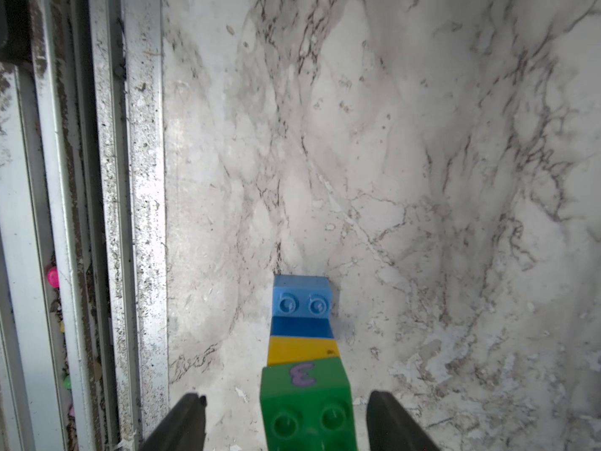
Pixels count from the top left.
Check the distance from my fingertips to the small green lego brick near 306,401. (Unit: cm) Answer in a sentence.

The straight-line distance between the gripper tips and the small green lego brick near 306,401 is 0.9cm.

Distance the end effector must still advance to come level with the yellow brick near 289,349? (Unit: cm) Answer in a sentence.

Depth-wise, along the approach, the yellow brick near 289,349 lies in front of the fingers by 3.0cm.

